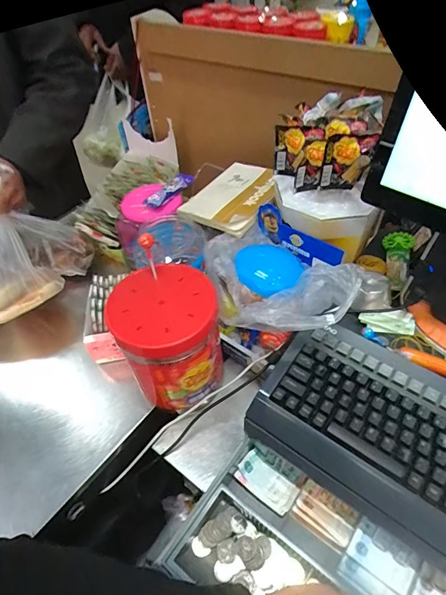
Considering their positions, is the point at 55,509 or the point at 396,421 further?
the point at 55,509

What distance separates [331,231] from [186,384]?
32.1cm

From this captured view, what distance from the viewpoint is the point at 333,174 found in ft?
1.68

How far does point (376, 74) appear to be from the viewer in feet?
1.95

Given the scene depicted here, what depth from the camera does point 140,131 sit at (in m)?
0.90

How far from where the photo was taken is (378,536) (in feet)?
1.44

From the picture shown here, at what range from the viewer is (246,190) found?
27.30 inches

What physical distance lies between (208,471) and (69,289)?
1.691 ft

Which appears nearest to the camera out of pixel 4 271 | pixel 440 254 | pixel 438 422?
pixel 438 422

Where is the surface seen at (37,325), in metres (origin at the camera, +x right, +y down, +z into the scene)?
(-0.390, 0.059, 0.776)

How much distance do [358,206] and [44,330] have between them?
66.0 cm

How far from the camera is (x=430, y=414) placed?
434 mm

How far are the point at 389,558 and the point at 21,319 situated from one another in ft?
2.44

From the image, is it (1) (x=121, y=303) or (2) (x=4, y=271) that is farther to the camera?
(2) (x=4, y=271)

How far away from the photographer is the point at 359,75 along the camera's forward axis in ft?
1.99

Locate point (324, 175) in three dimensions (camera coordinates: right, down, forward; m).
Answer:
(0.142, -0.171, 0.514)

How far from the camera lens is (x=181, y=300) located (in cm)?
50.2

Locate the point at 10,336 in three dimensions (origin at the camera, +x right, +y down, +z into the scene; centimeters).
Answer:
(-44.6, 8.2, 77.2)

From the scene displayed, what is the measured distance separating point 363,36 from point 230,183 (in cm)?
33.2

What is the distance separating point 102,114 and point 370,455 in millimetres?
1271

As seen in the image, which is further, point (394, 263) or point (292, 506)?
point (394, 263)

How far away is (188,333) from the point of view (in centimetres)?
46.0

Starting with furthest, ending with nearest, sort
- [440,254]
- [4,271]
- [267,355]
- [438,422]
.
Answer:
[4,271]
[267,355]
[440,254]
[438,422]
